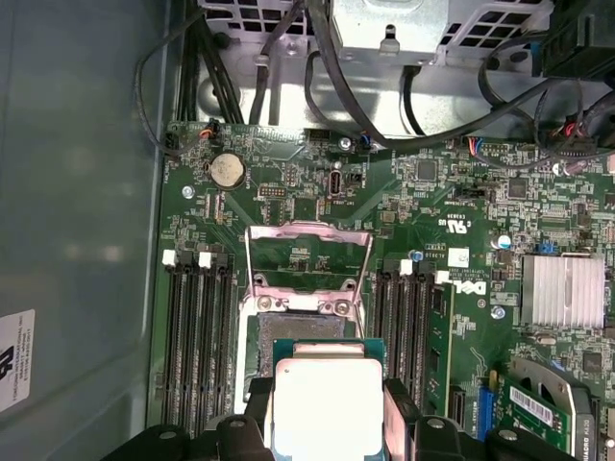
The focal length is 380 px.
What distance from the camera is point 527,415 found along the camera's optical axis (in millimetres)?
189

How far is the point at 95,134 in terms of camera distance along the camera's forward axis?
6.37 inches

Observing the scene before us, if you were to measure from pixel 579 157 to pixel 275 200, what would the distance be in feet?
0.600

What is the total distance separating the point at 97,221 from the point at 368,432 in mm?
144

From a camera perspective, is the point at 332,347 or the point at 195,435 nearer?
the point at 332,347

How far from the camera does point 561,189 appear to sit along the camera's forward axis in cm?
23.8

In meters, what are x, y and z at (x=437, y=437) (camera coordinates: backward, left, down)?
(-0.099, -0.034, 0.053)

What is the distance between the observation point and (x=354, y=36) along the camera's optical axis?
6.13 inches

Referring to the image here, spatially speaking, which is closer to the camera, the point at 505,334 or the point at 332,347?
the point at 332,347

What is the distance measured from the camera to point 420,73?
253mm

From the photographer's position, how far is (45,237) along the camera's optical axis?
0.439 ft

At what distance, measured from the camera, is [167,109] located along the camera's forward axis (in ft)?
0.775

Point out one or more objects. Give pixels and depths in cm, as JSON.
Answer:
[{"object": "finned heat sink", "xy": [562, 289], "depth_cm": 22.4}, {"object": "cpu", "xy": [321, 398], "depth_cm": 14.6}, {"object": "socket", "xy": [295, 330], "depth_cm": 22.6}]

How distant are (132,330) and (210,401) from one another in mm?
64

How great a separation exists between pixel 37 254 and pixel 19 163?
31 millimetres

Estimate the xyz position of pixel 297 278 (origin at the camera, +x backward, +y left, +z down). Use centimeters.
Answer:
(-23.3, 0.5, 2.7)

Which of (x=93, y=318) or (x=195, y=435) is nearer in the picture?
(x=93, y=318)

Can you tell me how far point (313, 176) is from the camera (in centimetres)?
23.5
